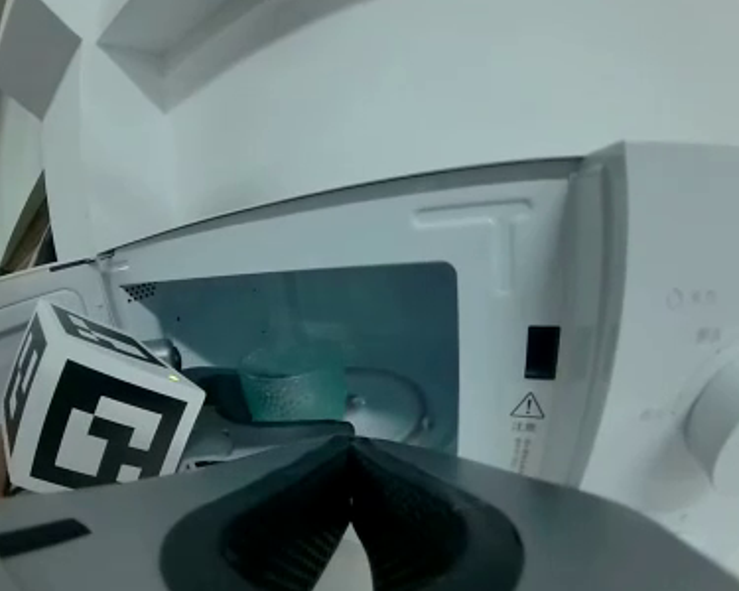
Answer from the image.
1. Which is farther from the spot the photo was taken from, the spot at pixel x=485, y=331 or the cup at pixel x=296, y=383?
It would be the cup at pixel x=296, y=383.
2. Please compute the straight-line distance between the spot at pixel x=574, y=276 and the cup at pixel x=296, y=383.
The distance is about 0.174 metres.
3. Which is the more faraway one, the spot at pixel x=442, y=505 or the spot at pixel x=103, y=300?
The more distant is the spot at pixel x=103, y=300.
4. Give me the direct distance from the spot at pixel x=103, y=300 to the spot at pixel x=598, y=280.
Looks like 0.332 metres.
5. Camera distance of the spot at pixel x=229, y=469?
The camera is 0.074 metres from the spot at pixel x=229, y=469.
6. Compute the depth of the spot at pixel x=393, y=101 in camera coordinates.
The camera is 0.353 metres from the spot at pixel x=393, y=101.
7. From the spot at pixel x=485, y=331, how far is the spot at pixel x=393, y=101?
The distance is about 0.368 metres.
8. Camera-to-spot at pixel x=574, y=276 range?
The spot at pixel x=574, y=276 sits about 0.085 metres away.
